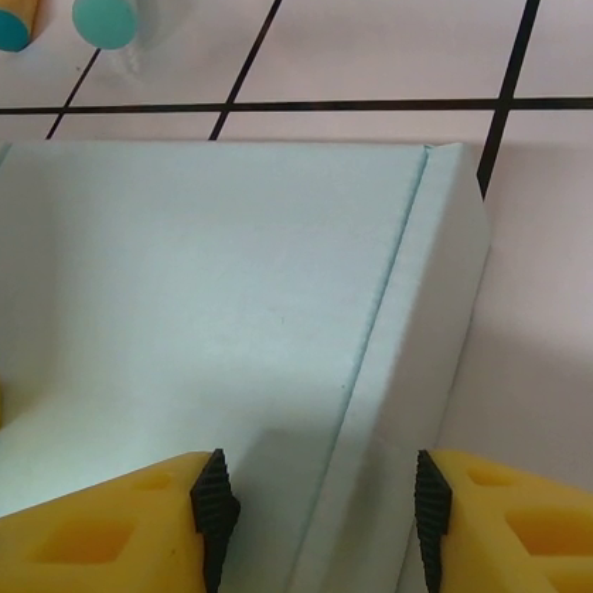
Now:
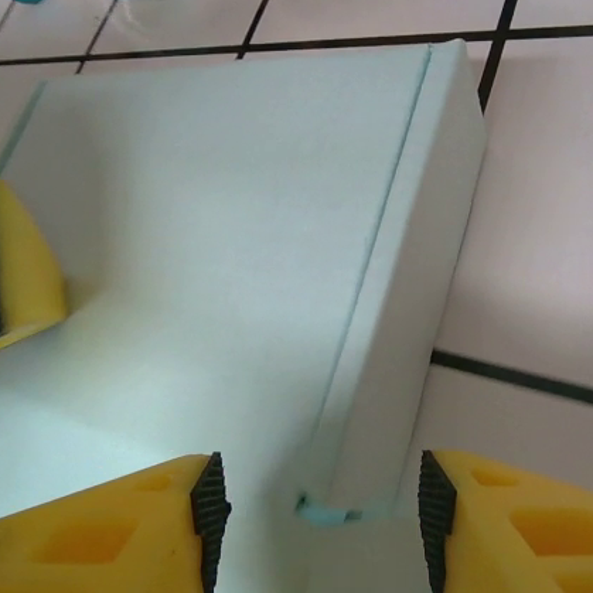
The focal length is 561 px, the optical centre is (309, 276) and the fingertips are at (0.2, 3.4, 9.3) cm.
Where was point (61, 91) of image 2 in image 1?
[25, 157]
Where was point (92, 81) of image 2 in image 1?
[59, 148]
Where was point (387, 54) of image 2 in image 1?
[380, 151]
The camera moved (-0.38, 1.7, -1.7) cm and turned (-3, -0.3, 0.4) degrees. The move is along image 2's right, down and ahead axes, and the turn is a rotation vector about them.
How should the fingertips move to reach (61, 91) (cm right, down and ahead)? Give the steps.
Same point in image 1: (25, 157)
Lens distortion: small
With the camera's turn undone = (25, 157) rotated by (3, 0.3, -0.4) degrees = (24, 128)
Shift in x = 24 − 61 = -37 px
Pixels from centre = 24 − 309 = -285 px
Depth = (focal length × move right − pixels from centre × move ahead) ÷ shift = (561 × (-0.38) − (-285) × (-1.7)) ÷ (-37) = (-213.18 − 484.5) ÷ (-37) = -697.68 ÷ (-37) = 18.9 cm
Right of the camera = (x − centre x) × depth ÷ focal length = (61 − 309) × 18.9 ÷ 561 = -8.4 cm
Down from the camera = (y − centre y) × depth ÷ focal length = (91 − 276) × 18.9 ÷ 561 = -6.2 cm
Offset = (right, down, depth) − fingertips = (-8.4, -6.2, 18.9) − (0.2, 3.4, 9.3) = (-8.6, -9.6, 9.6) cm
Between the fingers? no
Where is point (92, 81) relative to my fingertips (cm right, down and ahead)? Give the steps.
Same point in image 1: (59, 148)
Lens distortion: small
With the camera's turn undone = (59, 148) rotated by (3, 0.3, -0.4) degrees = (58, 119)
Shift in y = 119 − 81 = 38 px
Pixels from centre = 119 − 276 = -157 px
Depth = (focal length × move down − pixels from centre × move ahead) ÷ shift = (561 × 1.7 − (-157) × (-1.7)) ÷ 38 = (953.7 − 266.9) ÷ 38 = 686.8 ÷ 38 = 18.1 cm
Right of the camera = (x − centre x) × depth ÷ focal length = (92 − 309) × 18.1 ÷ 561 = -7.0 cm
Down from the camera = (y − centre y) × depth ÷ focal length = (81 − 276) × 18.1 ÷ 561 = -6.3 cm
Offset = (right, down, depth) − fingertips = (-7.0, -6.3, 18.1) − (0.2, 3.4, 9.3) = (-7.2, -9.7, 8.8) cm
Between the fingers? no
